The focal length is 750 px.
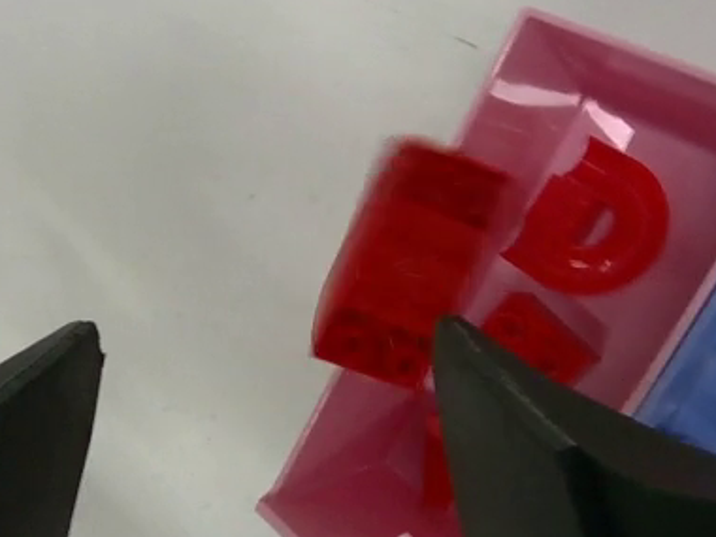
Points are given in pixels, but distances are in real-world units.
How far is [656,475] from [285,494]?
0.174 metres

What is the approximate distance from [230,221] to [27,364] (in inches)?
8.91

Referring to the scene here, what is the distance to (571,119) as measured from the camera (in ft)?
0.831

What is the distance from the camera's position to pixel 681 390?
0.718ft

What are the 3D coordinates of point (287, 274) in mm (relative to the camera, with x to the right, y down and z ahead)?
(-31, 2, 319)

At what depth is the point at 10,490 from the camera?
0.330 ft

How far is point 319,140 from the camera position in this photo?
1.028 ft

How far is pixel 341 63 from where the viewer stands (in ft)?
1.015

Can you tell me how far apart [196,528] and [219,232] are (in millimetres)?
135

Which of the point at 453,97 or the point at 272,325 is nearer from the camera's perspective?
the point at 453,97

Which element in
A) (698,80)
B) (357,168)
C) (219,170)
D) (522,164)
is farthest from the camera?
(219,170)

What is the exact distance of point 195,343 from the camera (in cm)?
34.4

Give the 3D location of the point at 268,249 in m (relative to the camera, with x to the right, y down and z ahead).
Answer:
(-0.040, -0.008, 0.324)

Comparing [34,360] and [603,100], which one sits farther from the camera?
[603,100]

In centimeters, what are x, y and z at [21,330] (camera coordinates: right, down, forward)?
(-19.3, 3.6, 41.2)

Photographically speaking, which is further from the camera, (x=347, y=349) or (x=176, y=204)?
(x=176, y=204)

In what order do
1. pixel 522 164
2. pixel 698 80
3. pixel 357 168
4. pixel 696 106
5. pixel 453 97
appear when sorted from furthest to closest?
1. pixel 357 168
2. pixel 453 97
3. pixel 522 164
4. pixel 696 106
5. pixel 698 80

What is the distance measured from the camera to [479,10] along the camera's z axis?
27.9 centimetres

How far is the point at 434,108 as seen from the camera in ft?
0.942

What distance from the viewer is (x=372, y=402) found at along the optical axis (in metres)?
0.251

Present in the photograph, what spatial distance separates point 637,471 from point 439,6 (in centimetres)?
24.5

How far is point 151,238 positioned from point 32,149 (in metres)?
0.116

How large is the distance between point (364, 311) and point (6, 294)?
1.026 ft
